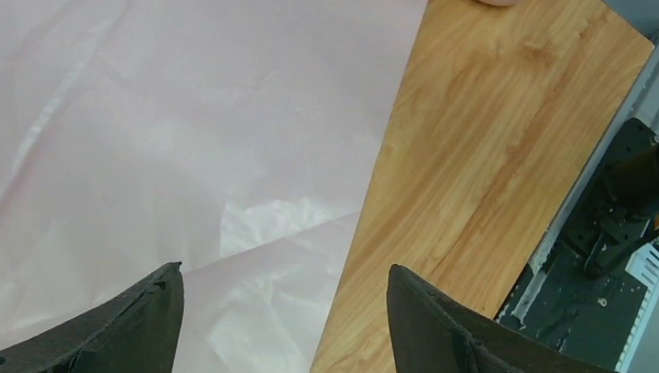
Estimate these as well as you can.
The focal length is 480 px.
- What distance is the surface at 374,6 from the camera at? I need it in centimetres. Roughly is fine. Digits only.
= 52
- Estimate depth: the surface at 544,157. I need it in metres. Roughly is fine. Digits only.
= 0.52
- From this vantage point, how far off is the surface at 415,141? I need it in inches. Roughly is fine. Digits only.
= 19
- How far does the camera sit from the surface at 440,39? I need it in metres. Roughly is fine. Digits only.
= 0.54
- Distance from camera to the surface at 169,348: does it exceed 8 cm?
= yes
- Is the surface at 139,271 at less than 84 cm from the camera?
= yes
